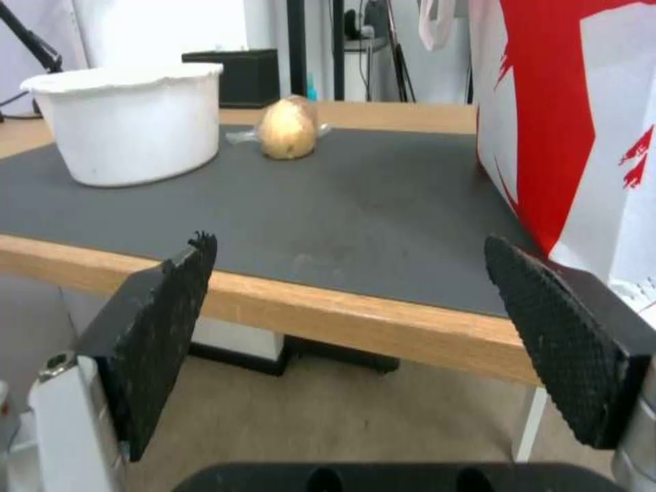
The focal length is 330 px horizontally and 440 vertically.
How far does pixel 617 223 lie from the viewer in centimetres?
19.1

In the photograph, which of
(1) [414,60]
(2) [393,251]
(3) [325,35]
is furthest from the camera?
(1) [414,60]

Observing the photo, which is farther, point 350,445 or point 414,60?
point 414,60

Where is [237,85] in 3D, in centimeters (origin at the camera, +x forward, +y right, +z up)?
(78.7, -22.3, 28.3)

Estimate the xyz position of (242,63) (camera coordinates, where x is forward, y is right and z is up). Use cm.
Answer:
(76.5, -20.6, 31.3)

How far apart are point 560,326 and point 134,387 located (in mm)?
109

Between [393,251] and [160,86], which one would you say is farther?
[160,86]

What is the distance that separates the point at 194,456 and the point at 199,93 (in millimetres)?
934

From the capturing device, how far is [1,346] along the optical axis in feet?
3.349

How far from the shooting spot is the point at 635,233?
19.0cm

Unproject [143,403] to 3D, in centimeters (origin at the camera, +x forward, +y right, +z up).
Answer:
(8.1, -4.6, -2.9)

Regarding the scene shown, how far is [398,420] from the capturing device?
1100 mm

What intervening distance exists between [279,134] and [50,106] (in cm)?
26.3

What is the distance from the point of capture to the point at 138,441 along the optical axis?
79 mm

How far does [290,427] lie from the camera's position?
43.39 inches

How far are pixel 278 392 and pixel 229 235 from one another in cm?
97.8

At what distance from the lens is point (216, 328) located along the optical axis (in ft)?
4.272

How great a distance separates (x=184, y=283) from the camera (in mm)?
104

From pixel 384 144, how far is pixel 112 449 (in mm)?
499

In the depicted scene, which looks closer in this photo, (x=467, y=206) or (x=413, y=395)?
(x=467, y=206)

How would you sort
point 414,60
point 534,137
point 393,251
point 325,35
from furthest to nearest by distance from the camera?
1. point 414,60
2. point 325,35
3. point 393,251
4. point 534,137

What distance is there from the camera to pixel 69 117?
0.377 m

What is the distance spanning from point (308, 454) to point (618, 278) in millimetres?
986
